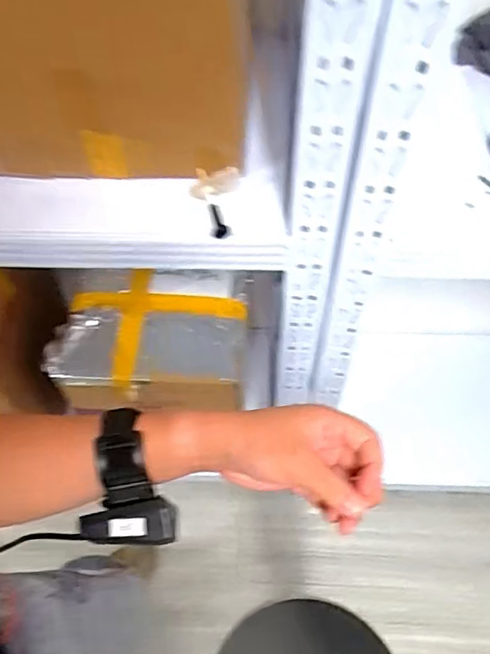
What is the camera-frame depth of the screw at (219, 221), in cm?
60.4
